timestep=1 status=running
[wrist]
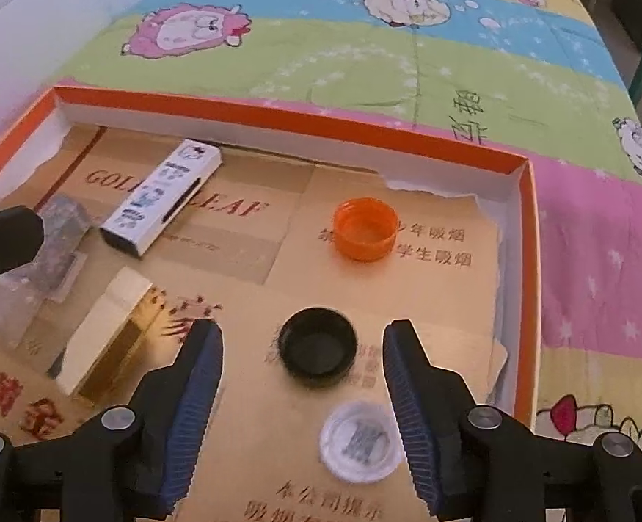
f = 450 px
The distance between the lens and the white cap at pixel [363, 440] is 15.6 cm.
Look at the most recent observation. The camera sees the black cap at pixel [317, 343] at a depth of 17.5 cm.
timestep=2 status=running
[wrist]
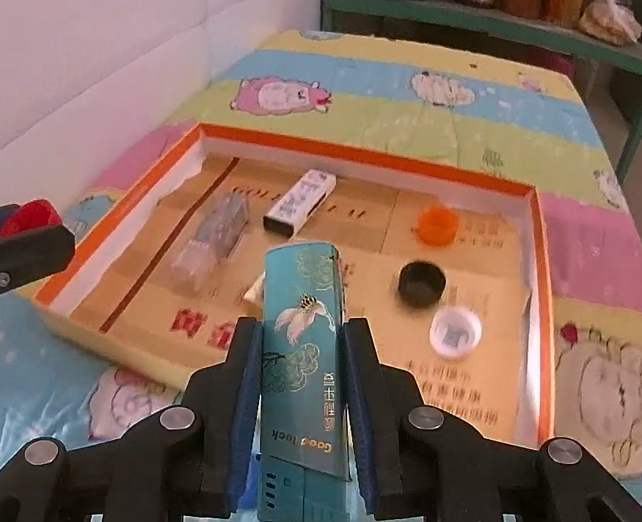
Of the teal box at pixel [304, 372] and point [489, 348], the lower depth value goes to the teal box at pixel [304, 372].
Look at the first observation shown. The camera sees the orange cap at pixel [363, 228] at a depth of 21.6 cm.
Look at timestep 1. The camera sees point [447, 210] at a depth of 22.4 cm.
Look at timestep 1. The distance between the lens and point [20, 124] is 23.2 cm.
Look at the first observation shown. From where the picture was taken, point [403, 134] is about 21.9 cm away.
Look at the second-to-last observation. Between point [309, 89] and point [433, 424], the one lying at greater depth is point [309, 89].
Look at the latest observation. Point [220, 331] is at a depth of 26.9 cm.
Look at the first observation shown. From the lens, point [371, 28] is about 34.5 cm away.
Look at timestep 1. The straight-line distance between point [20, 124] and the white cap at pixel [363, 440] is 26.5 cm.
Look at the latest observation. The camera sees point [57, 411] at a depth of 22.1 cm.
